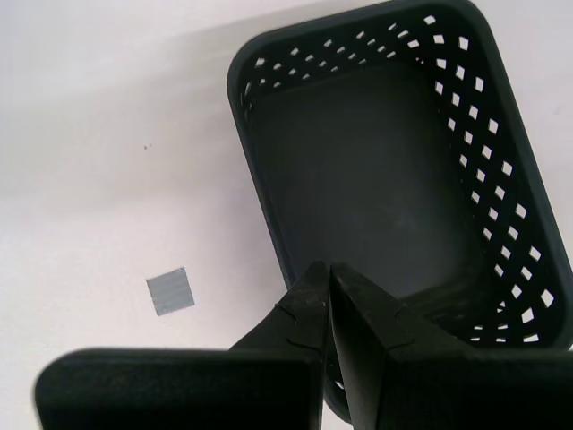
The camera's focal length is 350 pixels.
Give your best guess for how wide the small grey square is. Don't use digits.
Answer: One inch.
Range to the table? Don't use digits.
Answer: Eight inches.
distance camera the basket
Don't use digits.
Answer: Nine inches.
